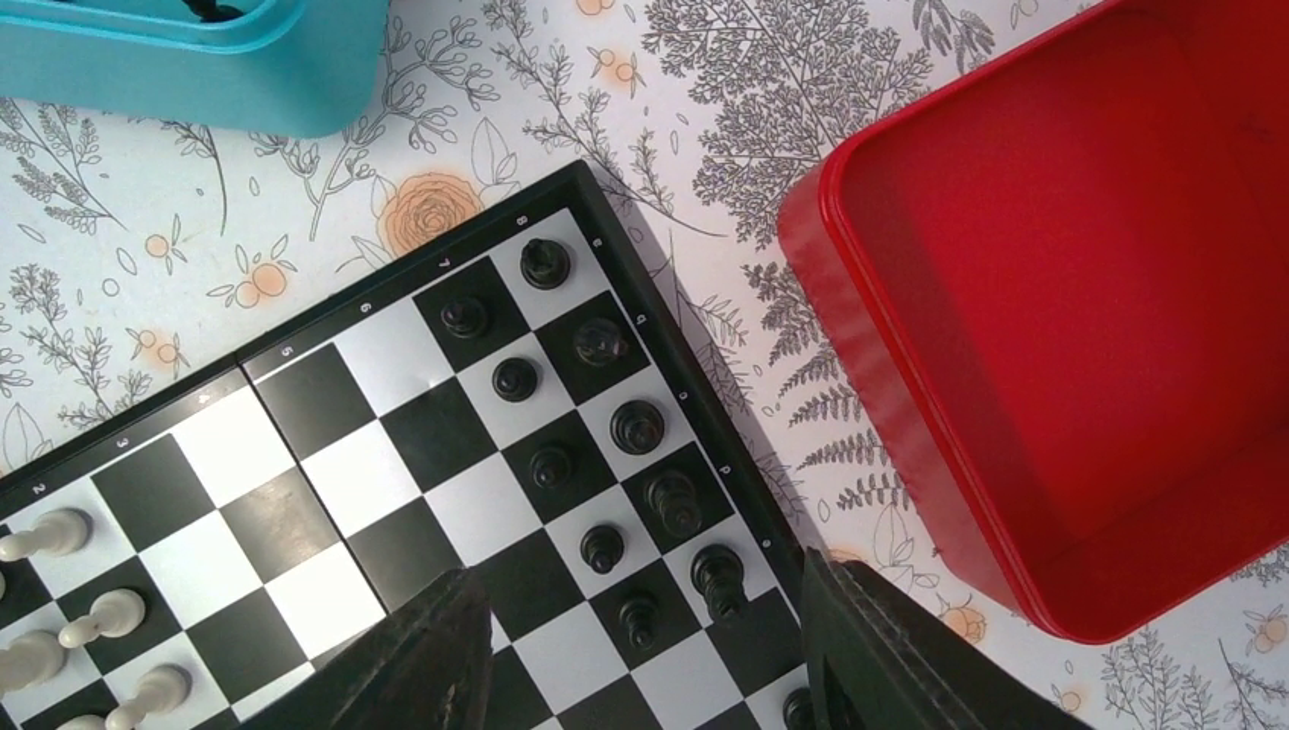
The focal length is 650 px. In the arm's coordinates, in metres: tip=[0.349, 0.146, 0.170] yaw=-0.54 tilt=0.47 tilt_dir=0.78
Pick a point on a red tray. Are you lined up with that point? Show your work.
Red tray: pixel (1035, 239)
Spot straight below the gripper: (618, 468)
Offset right in the picture ≈ 0.169 m
Offset up in the picture ≈ 0.086 m
Picture right, in the arm's axes = (cos(yaw), sin(yaw)) = (cos(-0.54), sin(-0.54)) = (0.858, -0.514)
Picture up, in the arm's axes = (-sin(yaw), cos(yaw)) = (0.514, 0.858)
Move = offset right * picture right + offset up * picture up = 0.169 * (0.858, -0.514) + 0.086 * (0.514, 0.858) = (0.189, -0.013) m
Goal = tip + move = (0.349, 0.146) + (0.189, -0.013) = (0.538, 0.133) m
Length of the move = sqrt(0.189^2 + (-0.013)^2) = 0.189 m
Lined up (within 0.02 m)? 0.189 >= 0.02, so no
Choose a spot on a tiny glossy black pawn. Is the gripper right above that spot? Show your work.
Tiny glossy black pawn: pixel (637, 429)
Spot straight below the gripper: (618, 468)
Offset right in the picture ≈ 0.006 m
Offset up in the picture ≈ 0.015 m
Picture right, in the arm's axes = (cos(yaw), sin(yaw)) = (cos(-0.54), sin(-0.54)) = (0.858, -0.514)
Picture up, in the arm's axes = (-sin(yaw), cos(yaw)) = (0.514, 0.858)
Move = offset right * picture right + offset up * picture up = 0.006 * (0.858, -0.514) + 0.015 * (0.514, 0.858) = (0.013, 0.010) m
Goal = tip + move = (0.349, 0.146) + (0.013, 0.010) = (0.362, 0.156) m
Length of the move = sqrt(0.013^2 + 0.010^2) = 0.016 m
Lined up (within 0.02 m)? 0.016 < 0.02, so yes
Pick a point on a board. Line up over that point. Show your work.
Board: pixel (333, 470)
Spot straight below the gripper: (618, 468)
Offset right in the picture ≈ -0.101 m
Offset up in the picture ≈ 0.001 m
Picture right, in the arm's axes = (cos(yaw), sin(yaw)) = (cos(-0.54), sin(-0.54)) = (0.858, -0.514)
Picture up, in the arm's axes = (-sin(yaw), cos(yaw)) = (0.514, 0.858)
Move = offset right * picture right + offset up * picture up = -0.101 * (0.858, -0.514) + 0.001 * (0.514, 0.858) = (-0.086, 0.053) m
Goal = tip + move = (0.349, 0.146) + (-0.086, 0.053) = (0.263, 0.199) m
Length of the move = sqrt((-0.086)^2 + 0.053^2) = 0.101 m
Lined up before moving (within 0.02 m)? 0.101 >= 0.02, so no
